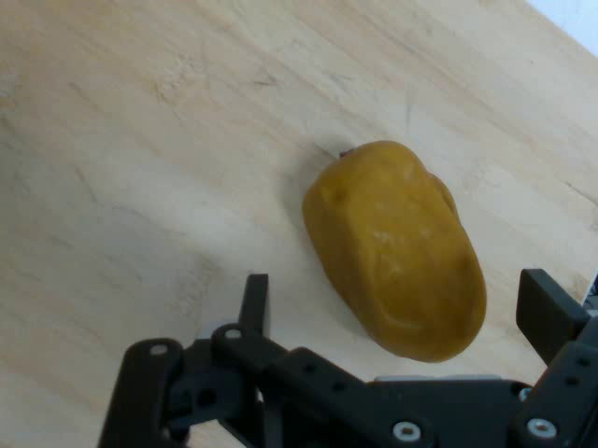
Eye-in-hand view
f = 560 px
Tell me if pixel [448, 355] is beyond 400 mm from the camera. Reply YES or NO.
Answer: NO
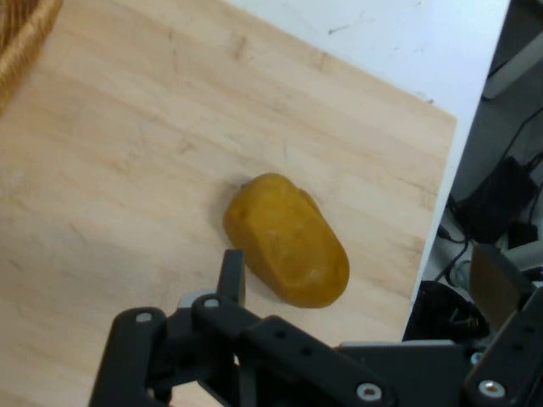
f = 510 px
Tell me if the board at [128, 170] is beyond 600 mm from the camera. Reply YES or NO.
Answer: NO
